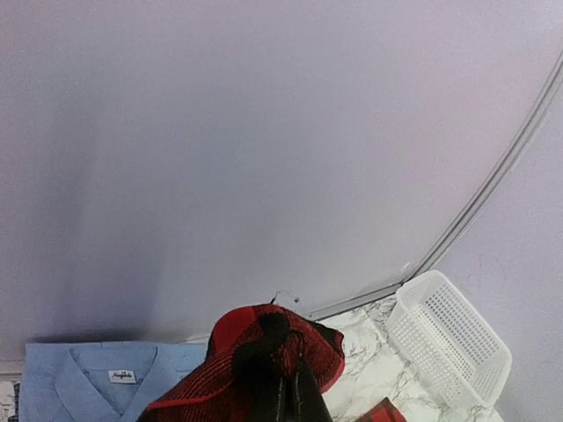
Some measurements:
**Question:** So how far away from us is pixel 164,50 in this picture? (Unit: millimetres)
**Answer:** 161 mm

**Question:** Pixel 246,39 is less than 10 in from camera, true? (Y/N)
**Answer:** Y

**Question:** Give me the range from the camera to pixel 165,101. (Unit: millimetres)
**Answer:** 186 mm

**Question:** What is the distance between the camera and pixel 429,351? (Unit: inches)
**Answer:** 20.8 in

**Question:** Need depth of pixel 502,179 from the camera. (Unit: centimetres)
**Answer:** 62.1 cm

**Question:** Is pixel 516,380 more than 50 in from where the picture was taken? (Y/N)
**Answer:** N

